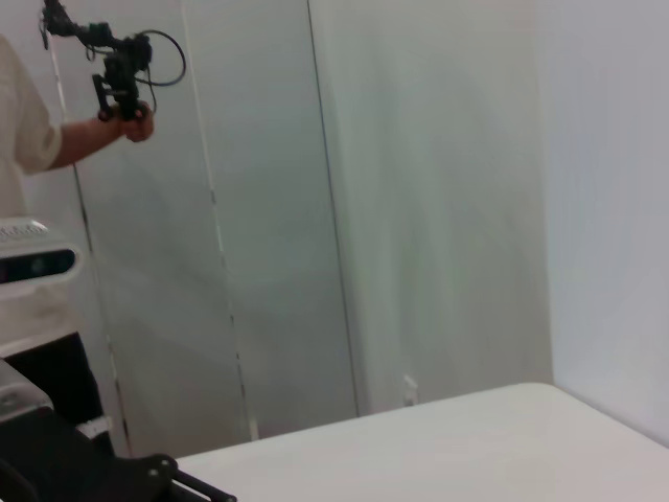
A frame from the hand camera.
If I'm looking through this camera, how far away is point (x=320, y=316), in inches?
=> 73.7in
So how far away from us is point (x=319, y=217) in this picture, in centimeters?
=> 185.0cm
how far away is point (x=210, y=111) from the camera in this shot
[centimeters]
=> 176.6cm
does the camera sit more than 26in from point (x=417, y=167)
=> Yes
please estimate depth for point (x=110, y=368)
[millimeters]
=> 1730mm
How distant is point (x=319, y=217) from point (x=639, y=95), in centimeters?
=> 133.4cm
